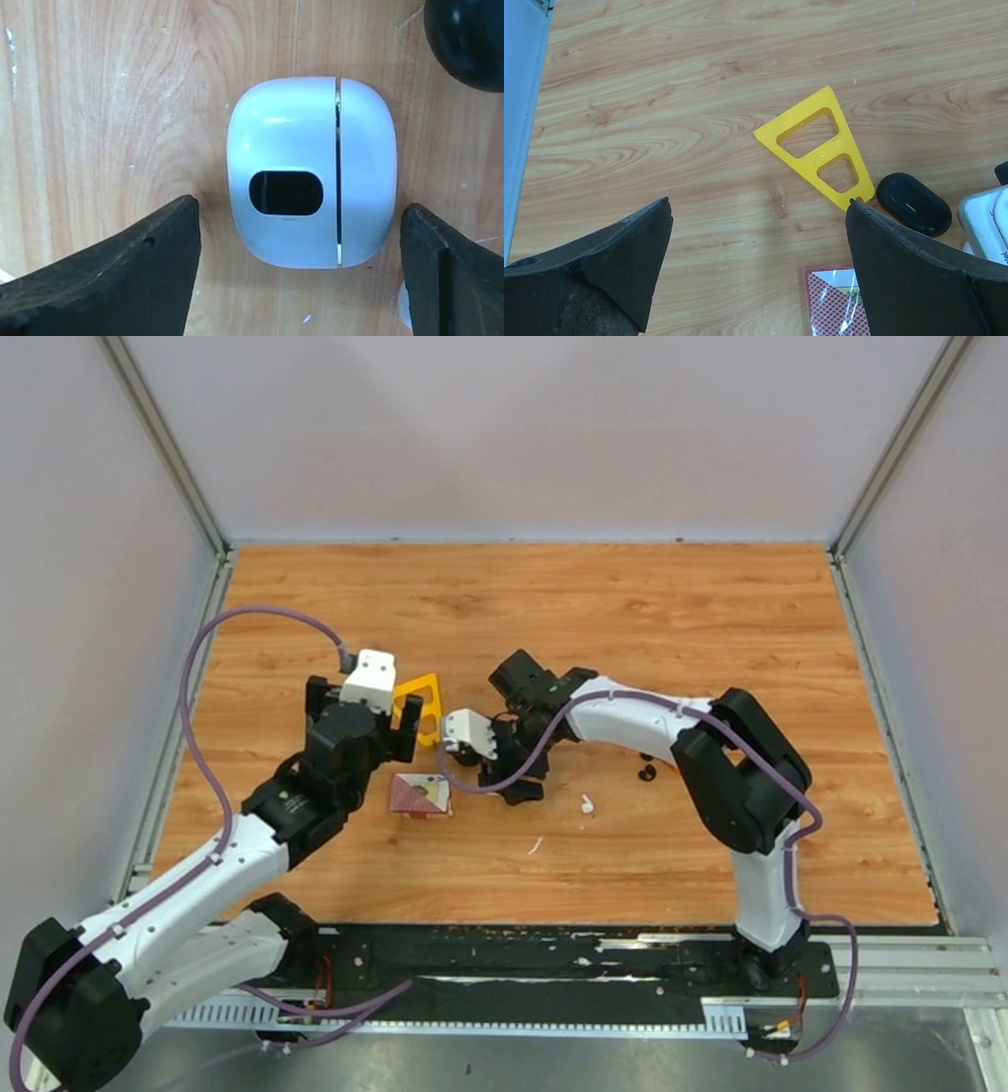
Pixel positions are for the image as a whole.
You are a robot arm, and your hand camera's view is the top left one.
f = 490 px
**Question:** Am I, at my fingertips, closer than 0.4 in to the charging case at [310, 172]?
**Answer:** No

